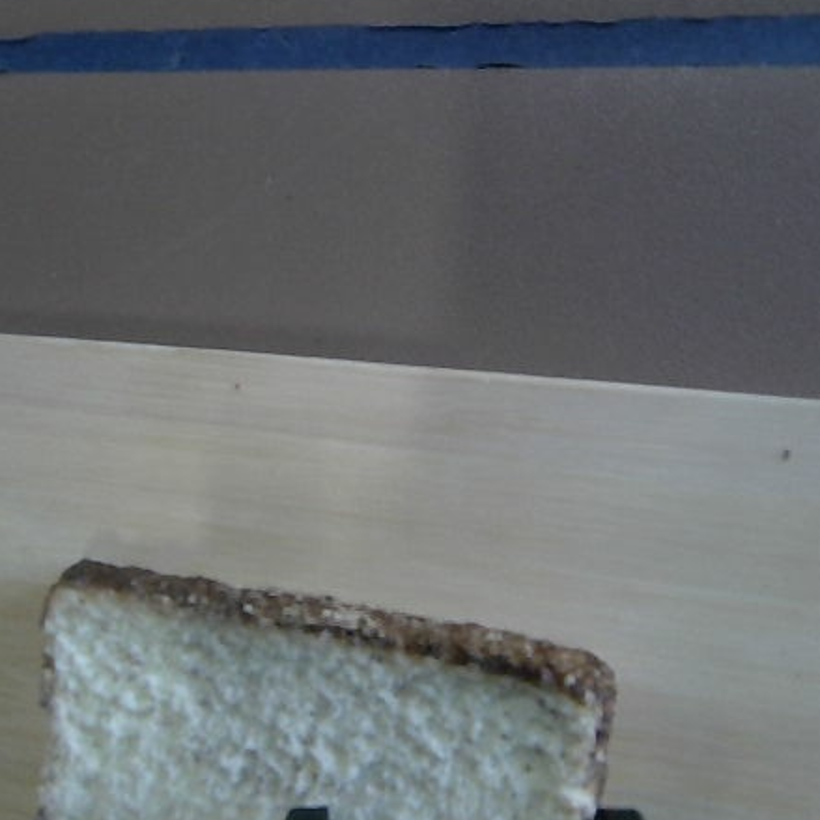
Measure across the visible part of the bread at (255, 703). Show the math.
True size ≈ 10.9 cm
Endpoints: (43, 698), (611, 714)
Size in pixels = √((611 − 43)² + (714 − 698)²) = 568 px
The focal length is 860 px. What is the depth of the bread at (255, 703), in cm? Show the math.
Depth = focal length × true size ÷ size in pixels = 860 × 10.9 ÷ 568 = 16.5 cm
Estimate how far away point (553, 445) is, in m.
0.166
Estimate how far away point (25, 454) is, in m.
0.195
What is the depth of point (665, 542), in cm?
15.9
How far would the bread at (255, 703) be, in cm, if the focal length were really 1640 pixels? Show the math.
Depth = focal length × true size ÷ size in pixels = 1640 × 10.9 ÷ 568 = 31.5 cm
